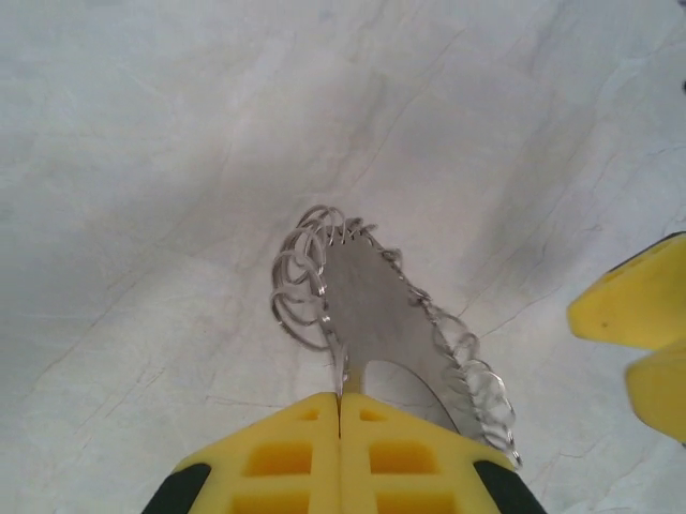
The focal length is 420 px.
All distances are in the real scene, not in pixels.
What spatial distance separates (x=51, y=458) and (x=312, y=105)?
21.3cm

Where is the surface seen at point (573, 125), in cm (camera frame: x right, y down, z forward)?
(17.4, -9.7, 30.6)

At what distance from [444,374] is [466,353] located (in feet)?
0.064

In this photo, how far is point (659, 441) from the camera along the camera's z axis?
263mm

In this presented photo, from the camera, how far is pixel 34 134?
19.7cm

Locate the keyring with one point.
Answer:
(375, 311)

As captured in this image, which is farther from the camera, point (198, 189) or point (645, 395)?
point (198, 189)

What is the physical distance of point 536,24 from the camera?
319 mm

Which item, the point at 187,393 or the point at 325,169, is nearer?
the point at 187,393

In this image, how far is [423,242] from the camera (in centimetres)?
24.6

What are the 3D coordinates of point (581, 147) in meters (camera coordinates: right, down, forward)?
(0.178, -0.081, 0.303)

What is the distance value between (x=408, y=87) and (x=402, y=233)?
0.326 ft

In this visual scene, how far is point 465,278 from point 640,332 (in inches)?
3.49

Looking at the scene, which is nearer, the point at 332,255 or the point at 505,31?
the point at 332,255

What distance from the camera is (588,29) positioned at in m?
0.336

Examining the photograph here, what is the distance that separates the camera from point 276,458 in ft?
0.237

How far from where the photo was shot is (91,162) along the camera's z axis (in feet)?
0.663

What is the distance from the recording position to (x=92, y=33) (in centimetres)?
21.6
